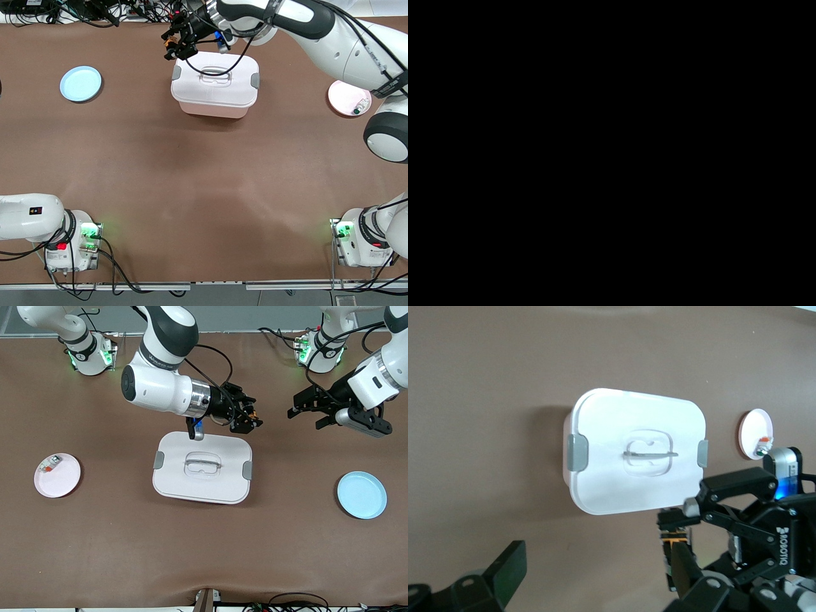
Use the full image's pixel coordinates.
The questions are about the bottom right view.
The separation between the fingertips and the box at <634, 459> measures 13.5 in.
